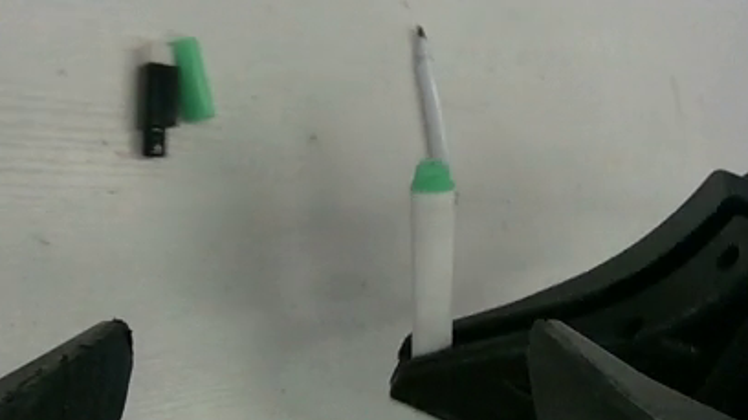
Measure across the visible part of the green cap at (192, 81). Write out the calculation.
Real size ≈ 3.1 cm
Endpoints: (186, 37), (198, 120)
Size in the image = sqrt((198 - 186)^2 + (120 - 37)^2) = 84 px
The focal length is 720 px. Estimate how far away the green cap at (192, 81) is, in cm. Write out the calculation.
Depth = focal length * real size / size in the image = 720 * 3.1 / 84 = 26.6 cm
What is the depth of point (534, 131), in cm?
40.9
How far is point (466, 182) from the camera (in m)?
0.372
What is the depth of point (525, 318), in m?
0.225
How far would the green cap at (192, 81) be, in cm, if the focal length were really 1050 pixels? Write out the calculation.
Depth = focal length * real size / size in the image = 1050 * 3.1 / 84 = 38.8 cm
